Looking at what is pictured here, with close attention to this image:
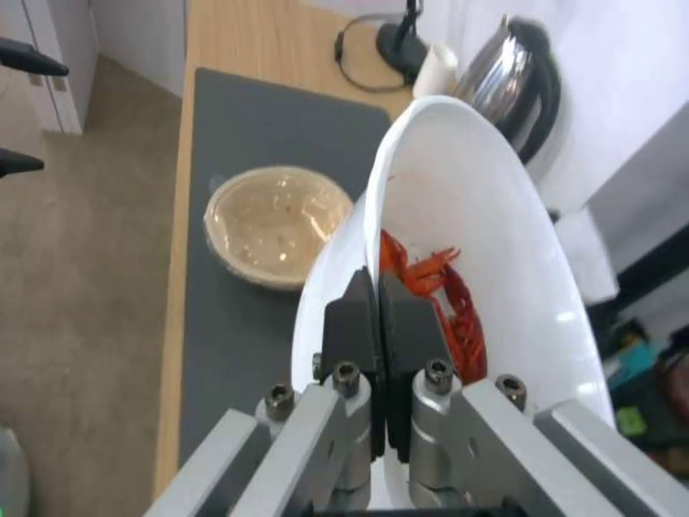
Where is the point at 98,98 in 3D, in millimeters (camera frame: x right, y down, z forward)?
(-1053, -510, 1464)

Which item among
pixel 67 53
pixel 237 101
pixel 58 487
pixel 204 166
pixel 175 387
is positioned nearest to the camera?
pixel 175 387

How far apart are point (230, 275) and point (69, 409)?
896mm

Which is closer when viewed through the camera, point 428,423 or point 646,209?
point 428,423

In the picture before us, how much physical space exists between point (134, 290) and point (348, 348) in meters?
1.331

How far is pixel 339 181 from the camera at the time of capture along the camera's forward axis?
0.639 m

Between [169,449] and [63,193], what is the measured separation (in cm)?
126.0

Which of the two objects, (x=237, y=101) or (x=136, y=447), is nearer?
(x=237, y=101)

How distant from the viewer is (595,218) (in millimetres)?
661

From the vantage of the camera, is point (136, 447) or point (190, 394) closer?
point (190, 394)

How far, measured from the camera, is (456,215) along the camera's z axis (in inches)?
10.18

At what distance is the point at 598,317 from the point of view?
58.7 cm

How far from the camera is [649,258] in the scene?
0.633 meters

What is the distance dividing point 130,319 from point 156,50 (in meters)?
0.922

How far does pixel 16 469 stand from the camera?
78.6 cm

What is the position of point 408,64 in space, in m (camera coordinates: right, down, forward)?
(0.154, -0.363, 0.866)

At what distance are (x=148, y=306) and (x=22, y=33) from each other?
0.797m

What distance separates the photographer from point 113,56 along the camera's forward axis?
1.574 meters

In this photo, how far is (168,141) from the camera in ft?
4.949

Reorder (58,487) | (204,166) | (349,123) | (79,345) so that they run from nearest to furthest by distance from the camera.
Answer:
(204,166), (349,123), (58,487), (79,345)

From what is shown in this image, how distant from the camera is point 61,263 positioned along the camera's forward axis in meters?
1.161

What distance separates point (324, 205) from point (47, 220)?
1.216 meters

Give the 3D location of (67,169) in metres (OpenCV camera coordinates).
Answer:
(-1.051, -0.251, 1.299)
